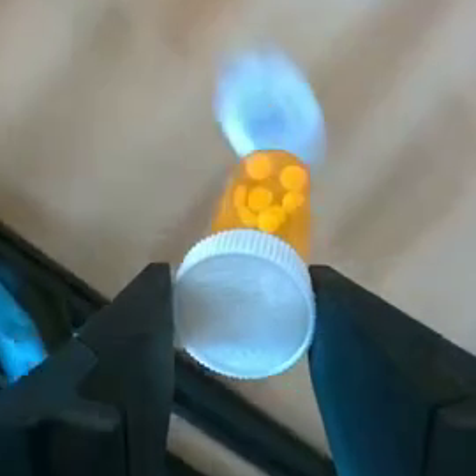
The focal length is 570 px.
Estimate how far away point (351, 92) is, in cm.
26.1
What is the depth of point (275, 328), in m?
0.100
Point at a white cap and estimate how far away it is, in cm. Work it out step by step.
Pixel: (244, 288)
Opposite edges: (245, 230), (245, 378)
Apparent size = 378 - 230 = 148 px
Actual size: about 2.7 cm
Depth = focal length * actual size / apparent size = 570 * 2.7 / 148 = 10.4 cm
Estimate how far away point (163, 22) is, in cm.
25.3
